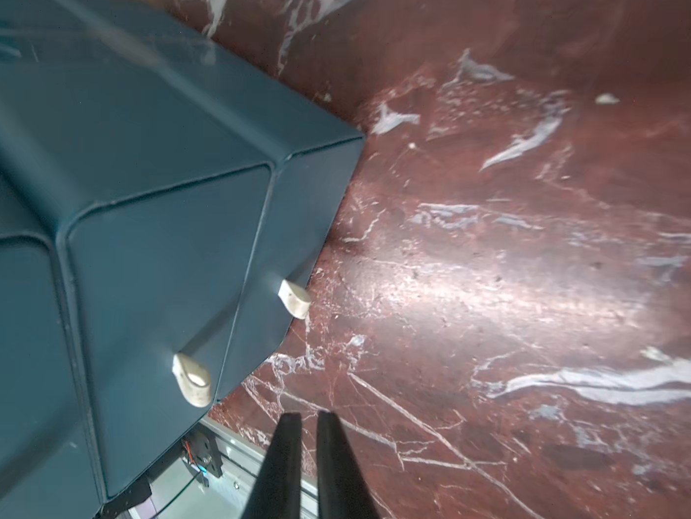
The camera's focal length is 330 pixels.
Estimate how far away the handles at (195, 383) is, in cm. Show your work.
True size ≈ 2.5 cm
Edges: (182, 353), (205, 406)
Size in pixels = √((205 - 182)² + (406 - 353)²) = 58 px
Depth = focal length · true size / size in pixels = 330 · 2.5 / 58 = 14.2 cm
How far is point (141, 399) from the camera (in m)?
0.141
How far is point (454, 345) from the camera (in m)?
0.194
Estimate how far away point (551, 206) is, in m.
0.145
